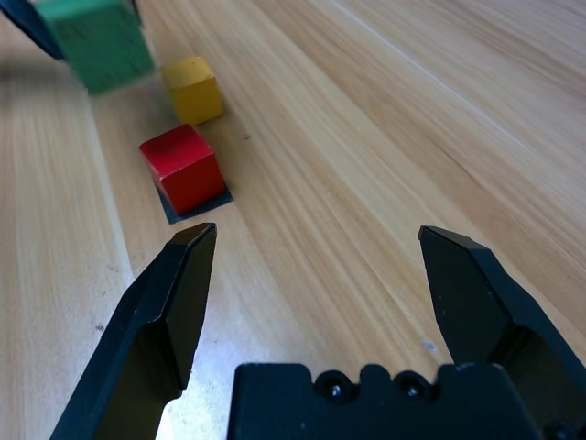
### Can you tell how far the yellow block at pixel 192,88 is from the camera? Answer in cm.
About 29.5 centimetres

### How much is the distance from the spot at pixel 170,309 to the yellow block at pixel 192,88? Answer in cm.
About 25.3 centimetres

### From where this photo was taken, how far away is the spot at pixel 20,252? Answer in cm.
About 24.8 centimetres

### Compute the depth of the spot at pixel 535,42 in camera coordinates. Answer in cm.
About 34.7 centimetres

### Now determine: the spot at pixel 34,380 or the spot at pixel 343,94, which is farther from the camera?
The spot at pixel 343,94

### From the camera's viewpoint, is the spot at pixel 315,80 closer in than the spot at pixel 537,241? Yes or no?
No

